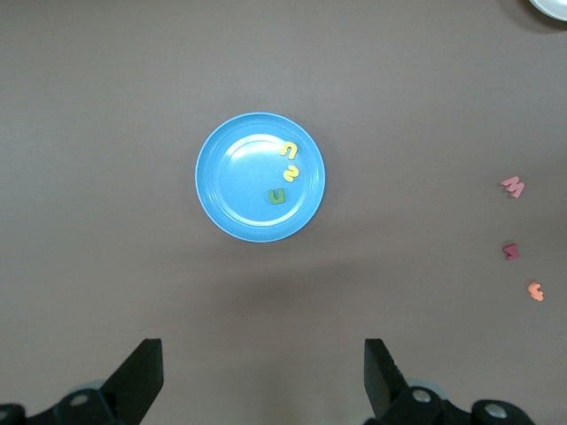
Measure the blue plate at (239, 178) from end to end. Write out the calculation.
Real span ~ 19.7 cm
Endpoints: (260, 112), (260, 242)
Span in the image = 242 - 112 = 130 px
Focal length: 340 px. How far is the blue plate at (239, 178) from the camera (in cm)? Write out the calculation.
Depth = focal length * real span / span in the image = 340 * 19.7 / 130 = 51.5 cm
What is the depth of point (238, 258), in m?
0.57
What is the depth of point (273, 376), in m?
0.60
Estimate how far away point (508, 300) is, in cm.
58.5
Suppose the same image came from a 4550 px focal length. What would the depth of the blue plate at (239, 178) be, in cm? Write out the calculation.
Depth = focal length * real span / span in the image = 4550 * 19.7 / 130 = 689.5 cm
